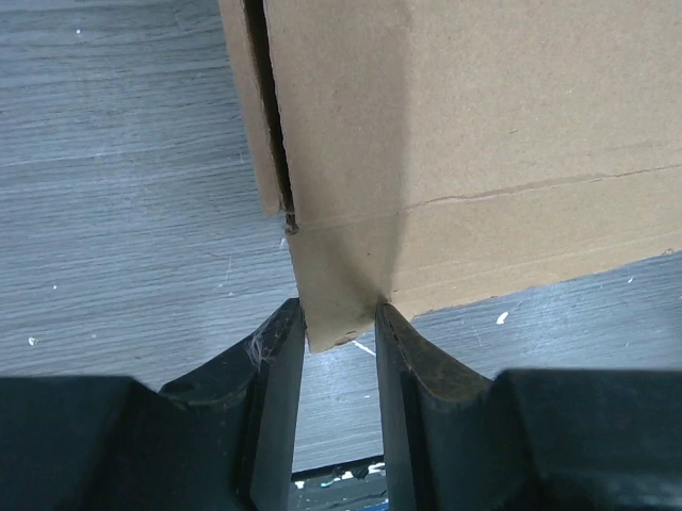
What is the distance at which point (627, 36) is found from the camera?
0.126 m

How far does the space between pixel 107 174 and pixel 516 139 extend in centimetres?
14.3

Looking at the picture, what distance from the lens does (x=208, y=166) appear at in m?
0.159

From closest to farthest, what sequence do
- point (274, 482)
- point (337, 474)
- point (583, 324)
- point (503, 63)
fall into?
point (274, 482) → point (503, 63) → point (583, 324) → point (337, 474)

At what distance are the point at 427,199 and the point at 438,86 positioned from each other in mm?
32

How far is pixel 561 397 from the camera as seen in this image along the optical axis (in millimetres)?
34

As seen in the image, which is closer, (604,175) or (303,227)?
(303,227)

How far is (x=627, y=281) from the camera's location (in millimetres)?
239

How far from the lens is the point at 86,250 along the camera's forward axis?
0.168 metres

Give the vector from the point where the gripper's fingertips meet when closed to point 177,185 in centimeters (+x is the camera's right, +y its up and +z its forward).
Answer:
(-6.1, 4.5, 1.2)

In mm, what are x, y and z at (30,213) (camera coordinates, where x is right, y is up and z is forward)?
(-118, 17, 156)

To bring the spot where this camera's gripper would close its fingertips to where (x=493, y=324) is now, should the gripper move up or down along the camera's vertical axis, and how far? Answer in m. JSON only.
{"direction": "down", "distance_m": 0.021}

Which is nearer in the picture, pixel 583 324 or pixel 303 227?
pixel 303 227

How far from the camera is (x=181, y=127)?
0.150 m

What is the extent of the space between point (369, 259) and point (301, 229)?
0.025m

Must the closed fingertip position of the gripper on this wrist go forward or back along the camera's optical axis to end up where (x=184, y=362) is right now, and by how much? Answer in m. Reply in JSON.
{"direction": "forward", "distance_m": 0.061}

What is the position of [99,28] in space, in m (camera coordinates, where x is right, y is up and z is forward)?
(-0.076, 0.072, 0.129)

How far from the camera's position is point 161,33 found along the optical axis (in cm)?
13.3

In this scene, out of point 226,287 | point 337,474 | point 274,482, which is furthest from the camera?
point 337,474

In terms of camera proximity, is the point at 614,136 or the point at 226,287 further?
the point at 226,287

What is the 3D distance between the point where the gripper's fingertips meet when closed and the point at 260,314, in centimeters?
6.6

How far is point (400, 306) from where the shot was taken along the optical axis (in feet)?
0.477

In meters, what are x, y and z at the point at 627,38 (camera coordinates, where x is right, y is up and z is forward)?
(0.088, 0.067, 0.127)

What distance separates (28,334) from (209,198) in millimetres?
107

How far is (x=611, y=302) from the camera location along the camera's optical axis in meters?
0.248

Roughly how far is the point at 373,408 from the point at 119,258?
17.1 centimetres

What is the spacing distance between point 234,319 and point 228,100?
0.335ft
